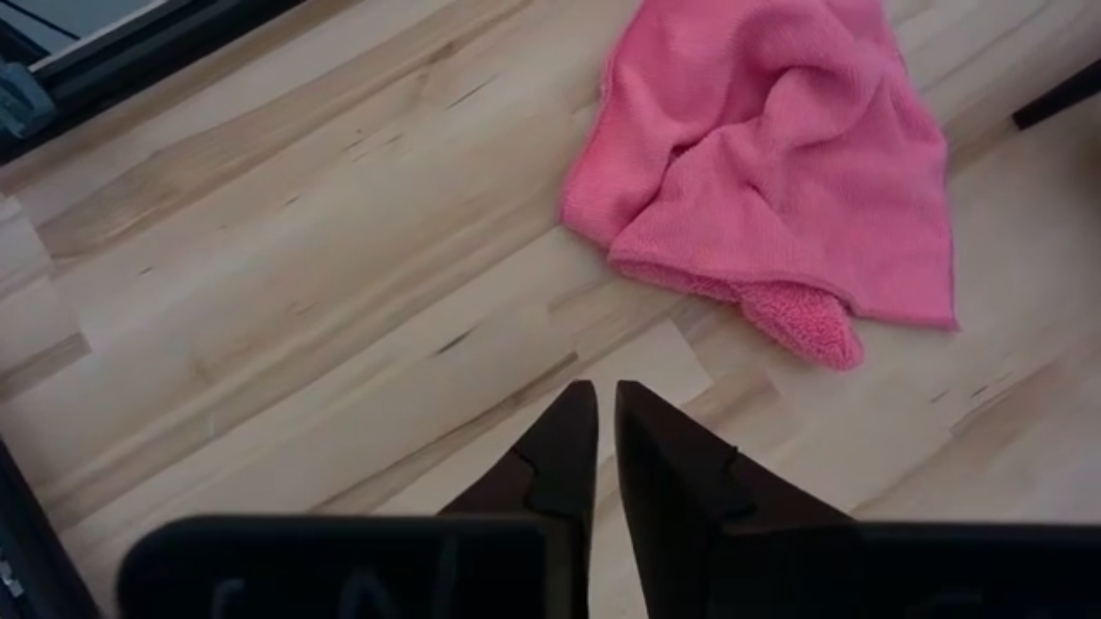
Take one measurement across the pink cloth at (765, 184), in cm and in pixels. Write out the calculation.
True size ≈ 20.5 cm
Endpoints: (566, 184), (943, 184)
Size in pixels = 943 − 566 = 377 px
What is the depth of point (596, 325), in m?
0.287
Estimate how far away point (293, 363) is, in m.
0.276
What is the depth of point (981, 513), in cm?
28.6
